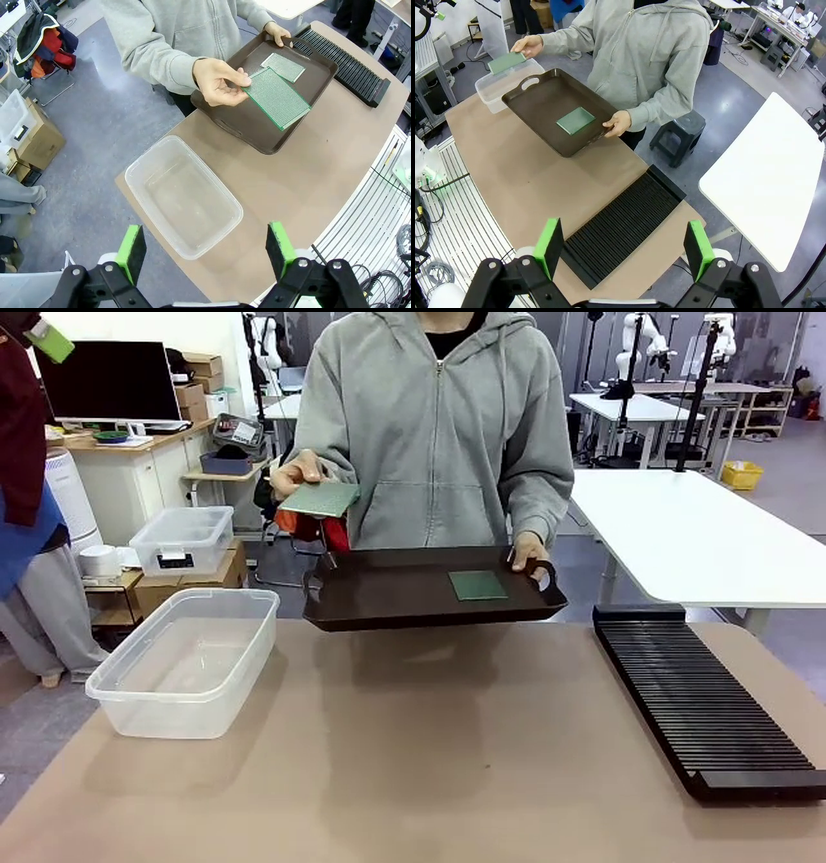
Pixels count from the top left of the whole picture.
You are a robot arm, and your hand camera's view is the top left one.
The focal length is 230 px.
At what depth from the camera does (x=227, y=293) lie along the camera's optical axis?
0.593 m

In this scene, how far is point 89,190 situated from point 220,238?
1.506 meters

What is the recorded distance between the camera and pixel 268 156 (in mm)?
723

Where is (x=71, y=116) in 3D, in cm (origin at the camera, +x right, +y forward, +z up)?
(-133.5, 199.8, 38.9)

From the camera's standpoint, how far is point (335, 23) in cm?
206.1

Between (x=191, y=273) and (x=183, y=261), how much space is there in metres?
0.045

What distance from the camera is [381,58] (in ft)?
6.134

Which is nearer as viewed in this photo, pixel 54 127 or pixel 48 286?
pixel 48 286

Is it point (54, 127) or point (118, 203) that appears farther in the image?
point (54, 127)

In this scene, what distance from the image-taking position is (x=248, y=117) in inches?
23.41

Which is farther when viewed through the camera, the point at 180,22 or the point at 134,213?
the point at 134,213

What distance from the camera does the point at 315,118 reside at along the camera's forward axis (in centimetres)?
75.0

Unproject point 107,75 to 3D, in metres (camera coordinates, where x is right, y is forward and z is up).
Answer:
(-1.018, 2.133, 0.827)

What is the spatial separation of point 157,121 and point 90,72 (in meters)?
1.117

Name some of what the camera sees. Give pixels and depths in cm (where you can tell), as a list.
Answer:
- clear tub (183, 196)
- held PCB (277, 97): 42.8 cm

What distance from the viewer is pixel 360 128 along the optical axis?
0.719 meters

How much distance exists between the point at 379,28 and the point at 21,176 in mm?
4397

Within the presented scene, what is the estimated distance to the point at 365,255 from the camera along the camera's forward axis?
679 millimetres
